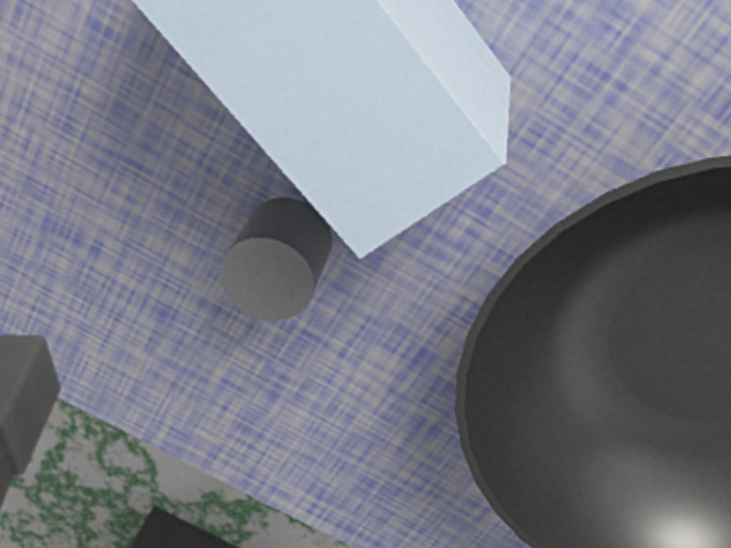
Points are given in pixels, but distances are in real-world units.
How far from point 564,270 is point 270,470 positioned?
0.159m

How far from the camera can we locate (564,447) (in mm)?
311

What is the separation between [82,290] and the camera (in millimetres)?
332

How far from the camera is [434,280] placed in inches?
11.99

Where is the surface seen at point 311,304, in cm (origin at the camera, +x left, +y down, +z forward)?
(2.0, 1.1, 31.8)

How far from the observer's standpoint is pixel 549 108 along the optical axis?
0.873 ft

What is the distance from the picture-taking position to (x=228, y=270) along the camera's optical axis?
28.1 centimetres

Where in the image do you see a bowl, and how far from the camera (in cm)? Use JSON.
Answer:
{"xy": [707, 384], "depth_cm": 30.3}

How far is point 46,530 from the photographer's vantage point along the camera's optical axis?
62.54 inches

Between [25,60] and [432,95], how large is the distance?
15.8cm

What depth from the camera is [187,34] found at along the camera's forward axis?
0.202 m

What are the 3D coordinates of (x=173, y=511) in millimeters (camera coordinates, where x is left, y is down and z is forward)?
(330, 407, 1511)

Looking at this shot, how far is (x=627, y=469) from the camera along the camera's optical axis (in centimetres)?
31.7

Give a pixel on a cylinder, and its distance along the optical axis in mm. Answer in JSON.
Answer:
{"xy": [276, 259], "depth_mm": 275}

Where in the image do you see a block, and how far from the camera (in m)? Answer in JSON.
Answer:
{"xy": [317, 33], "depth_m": 0.196}
